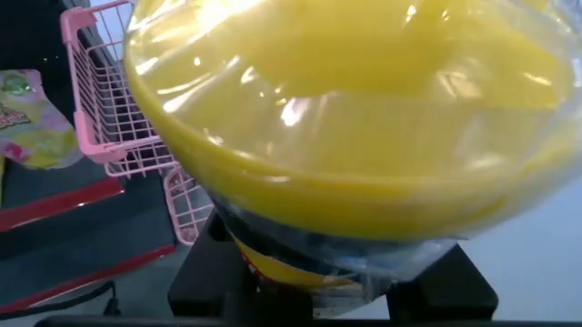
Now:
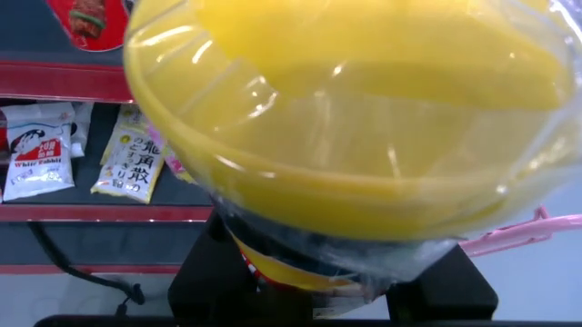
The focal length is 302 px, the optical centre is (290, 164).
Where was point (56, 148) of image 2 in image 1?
out of view
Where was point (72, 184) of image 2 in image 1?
out of view
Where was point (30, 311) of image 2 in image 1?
out of view
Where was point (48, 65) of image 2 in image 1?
out of view
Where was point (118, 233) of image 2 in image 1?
[15, 264]
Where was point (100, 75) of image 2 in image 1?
out of view
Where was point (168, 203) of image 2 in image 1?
[28, 198]
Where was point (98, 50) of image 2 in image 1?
out of view
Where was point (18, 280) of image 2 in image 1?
out of view
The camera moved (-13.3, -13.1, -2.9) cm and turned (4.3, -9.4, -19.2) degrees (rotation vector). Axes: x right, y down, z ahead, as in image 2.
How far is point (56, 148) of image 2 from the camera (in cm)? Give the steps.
Same point in image 1: out of view, so can't triangulate
Depth by eye ≈ 68.4 cm
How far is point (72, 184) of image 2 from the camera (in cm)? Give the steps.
Same point in image 1: out of view, so can't triangulate
Depth by eye ≈ 68.4 cm
